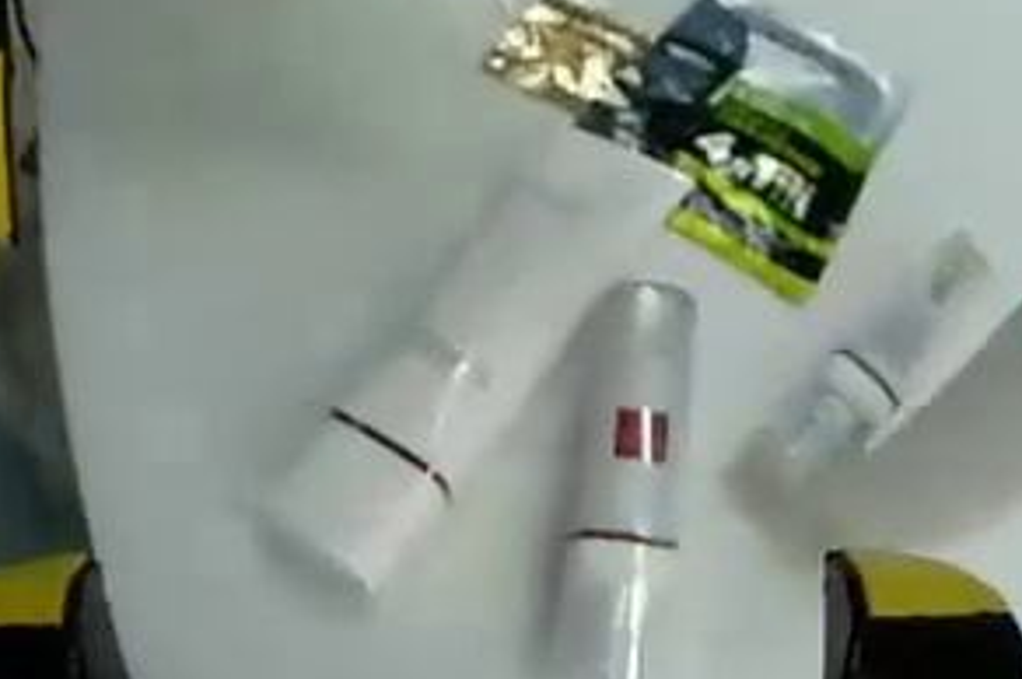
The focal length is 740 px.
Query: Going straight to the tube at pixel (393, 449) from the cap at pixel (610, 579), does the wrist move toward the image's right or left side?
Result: left
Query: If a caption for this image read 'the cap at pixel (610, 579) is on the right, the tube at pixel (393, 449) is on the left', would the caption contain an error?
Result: no
